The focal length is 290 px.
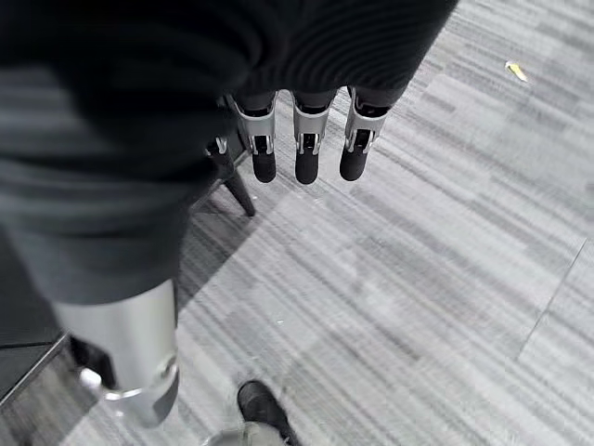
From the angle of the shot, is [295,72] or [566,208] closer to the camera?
[295,72]

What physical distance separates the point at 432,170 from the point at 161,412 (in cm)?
70.7

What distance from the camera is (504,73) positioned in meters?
0.717

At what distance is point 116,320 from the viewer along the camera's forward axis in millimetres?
63

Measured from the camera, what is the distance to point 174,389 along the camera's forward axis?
9.4cm

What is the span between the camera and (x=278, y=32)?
0.063 m

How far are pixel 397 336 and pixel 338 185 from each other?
0.340 meters

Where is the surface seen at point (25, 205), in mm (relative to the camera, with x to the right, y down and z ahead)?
(-40, -5, 46)

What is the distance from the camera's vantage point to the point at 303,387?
540 mm

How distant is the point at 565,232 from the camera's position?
57.2cm

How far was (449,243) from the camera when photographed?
1.956 ft

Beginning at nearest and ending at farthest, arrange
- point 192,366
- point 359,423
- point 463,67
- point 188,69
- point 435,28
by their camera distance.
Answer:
point 188,69 < point 435,28 < point 359,423 < point 192,366 < point 463,67

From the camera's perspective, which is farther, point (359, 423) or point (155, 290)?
point (359, 423)

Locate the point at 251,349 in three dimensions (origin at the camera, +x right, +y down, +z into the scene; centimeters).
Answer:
(-5.5, 22.4, 57.1)

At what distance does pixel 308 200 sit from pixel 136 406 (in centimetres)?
60.6

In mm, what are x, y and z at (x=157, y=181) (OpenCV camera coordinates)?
(-23, -10, 55)

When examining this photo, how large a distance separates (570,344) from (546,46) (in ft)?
2.386

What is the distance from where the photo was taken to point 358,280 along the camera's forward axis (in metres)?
0.592

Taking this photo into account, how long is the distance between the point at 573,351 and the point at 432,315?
0.789 ft

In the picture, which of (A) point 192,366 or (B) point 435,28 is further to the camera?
(A) point 192,366

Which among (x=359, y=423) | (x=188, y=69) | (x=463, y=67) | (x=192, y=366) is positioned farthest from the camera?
(x=463, y=67)

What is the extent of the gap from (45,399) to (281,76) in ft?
2.565

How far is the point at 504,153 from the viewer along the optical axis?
0.648 metres
